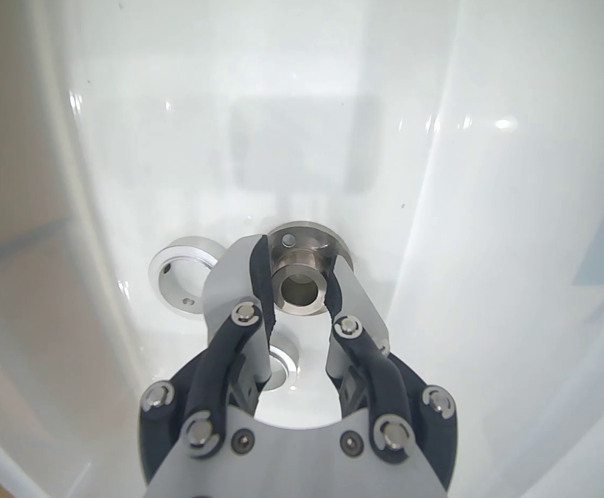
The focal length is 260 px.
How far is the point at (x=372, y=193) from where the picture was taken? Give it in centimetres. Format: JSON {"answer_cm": 12.8}
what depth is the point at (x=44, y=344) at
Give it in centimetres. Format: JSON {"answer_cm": 11.1}
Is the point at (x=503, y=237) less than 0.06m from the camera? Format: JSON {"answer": false}
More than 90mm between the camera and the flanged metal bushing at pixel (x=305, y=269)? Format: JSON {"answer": true}
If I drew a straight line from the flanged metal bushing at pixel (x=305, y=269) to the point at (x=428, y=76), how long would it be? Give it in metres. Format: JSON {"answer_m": 0.097}
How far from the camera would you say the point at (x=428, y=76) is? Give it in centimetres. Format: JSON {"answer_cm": 10.8}
